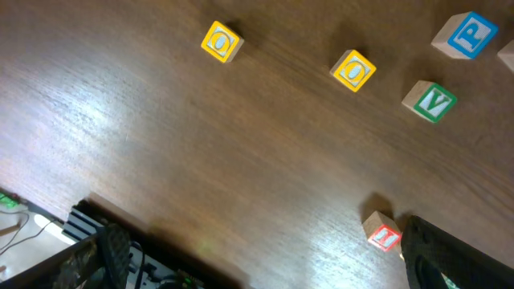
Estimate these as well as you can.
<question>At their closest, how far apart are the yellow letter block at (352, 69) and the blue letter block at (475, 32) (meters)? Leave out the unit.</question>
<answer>0.07</answer>
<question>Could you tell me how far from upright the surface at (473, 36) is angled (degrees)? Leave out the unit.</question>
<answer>90</answer>
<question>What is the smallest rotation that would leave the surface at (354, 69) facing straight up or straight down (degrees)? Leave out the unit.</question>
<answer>1</answer>
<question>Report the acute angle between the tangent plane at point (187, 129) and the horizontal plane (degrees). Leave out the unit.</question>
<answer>0</answer>
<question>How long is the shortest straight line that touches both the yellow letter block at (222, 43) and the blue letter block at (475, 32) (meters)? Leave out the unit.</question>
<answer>0.19</answer>
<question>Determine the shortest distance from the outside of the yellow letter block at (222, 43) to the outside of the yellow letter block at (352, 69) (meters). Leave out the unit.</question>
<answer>0.09</answer>
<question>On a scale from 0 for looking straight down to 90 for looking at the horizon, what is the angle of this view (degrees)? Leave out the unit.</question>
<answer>20</answer>
